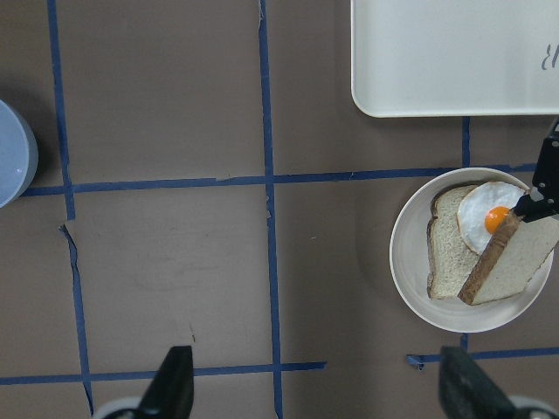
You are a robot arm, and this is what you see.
Q1. Please find the distance between the bread @ (452,261) and the gripper's fingertips. I need it in centimeters. Reply in plain English.
A1. 37.9 centimeters.

Q2. left or right of the gripper, the plate @ (451,314)? Reply in plain English.
A2. From what I can see, right.

Q3. Ignoring left-right and up-down, how far ahead of the fingers along the approach axis is the plate @ (451,314) in centimeters? Reply in plain English.
A3. 33.2 centimeters.

